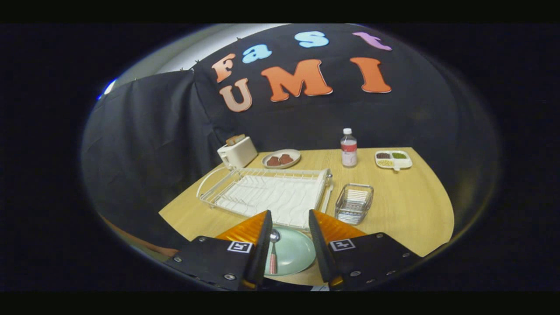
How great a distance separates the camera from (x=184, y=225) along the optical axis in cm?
42.1

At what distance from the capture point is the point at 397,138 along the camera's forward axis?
567 mm

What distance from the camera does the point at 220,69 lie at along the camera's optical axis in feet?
2.362

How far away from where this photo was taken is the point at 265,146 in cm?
95.5

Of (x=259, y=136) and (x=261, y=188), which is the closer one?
(x=261, y=188)

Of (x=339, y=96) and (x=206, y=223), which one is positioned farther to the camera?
(x=339, y=96)

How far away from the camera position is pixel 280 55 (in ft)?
1.833

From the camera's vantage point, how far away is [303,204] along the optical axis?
40.0 centimetres

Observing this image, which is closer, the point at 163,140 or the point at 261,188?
the point at 261,188

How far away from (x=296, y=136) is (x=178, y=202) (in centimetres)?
80.3

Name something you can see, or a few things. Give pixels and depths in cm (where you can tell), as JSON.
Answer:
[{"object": "wooden table", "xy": [407, 205]}, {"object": "water bottle", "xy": [348, 148]}, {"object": "white wire dish rack", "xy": [267, 192]}, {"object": "spoon", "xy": [274, 251]}, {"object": "pale green plate", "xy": [294, 251], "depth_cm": 26.0}, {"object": "cream toaster", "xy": [237, 152], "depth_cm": 71.1}]

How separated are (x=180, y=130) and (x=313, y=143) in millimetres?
987

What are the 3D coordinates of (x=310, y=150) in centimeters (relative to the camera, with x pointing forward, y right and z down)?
(77.5, 14.5, -8.2)

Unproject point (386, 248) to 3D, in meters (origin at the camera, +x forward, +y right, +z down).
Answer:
(0.052, 0.060, 0.057)

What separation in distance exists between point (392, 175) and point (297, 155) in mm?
454

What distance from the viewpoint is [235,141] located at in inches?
29.42

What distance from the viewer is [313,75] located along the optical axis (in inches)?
22.79

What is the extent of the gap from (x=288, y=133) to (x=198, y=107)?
0.789m
